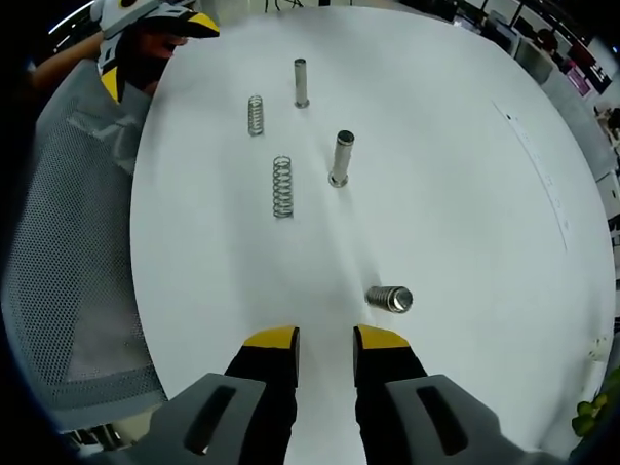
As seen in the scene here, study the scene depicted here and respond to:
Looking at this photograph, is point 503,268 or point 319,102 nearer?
point 503,268

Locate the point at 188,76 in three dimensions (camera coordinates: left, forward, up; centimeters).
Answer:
(20.5, 25.0, 25.9)

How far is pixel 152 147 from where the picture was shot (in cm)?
20.7

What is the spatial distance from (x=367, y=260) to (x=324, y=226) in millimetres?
44

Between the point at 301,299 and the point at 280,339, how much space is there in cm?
6.5

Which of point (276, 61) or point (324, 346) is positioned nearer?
point (324, 346)

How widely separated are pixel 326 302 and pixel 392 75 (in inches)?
12.03

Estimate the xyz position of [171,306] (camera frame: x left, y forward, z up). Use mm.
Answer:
(123, 157, -65)

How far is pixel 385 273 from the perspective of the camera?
0.533 feet

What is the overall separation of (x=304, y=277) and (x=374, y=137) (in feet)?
0.501

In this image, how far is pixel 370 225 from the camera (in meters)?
0.174

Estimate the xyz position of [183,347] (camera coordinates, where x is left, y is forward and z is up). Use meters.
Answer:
(0.111, 0.147, -0.099)

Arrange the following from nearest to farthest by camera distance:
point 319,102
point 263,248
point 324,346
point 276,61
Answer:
point 324,346 → point 263,248 → point 319,102 → point 276,61

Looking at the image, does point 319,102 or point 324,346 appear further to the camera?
point 319,102

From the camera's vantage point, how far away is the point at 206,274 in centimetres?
16.5

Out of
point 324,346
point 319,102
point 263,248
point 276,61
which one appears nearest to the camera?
point 324,346

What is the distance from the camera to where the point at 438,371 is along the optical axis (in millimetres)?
136

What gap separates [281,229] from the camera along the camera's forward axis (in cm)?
17.4

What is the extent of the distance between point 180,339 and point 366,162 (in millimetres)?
233

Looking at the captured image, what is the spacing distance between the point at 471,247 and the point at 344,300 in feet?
0.437

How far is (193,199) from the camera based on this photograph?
7.25 inches

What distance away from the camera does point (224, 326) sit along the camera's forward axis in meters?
0.153

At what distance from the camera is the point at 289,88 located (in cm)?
22.3
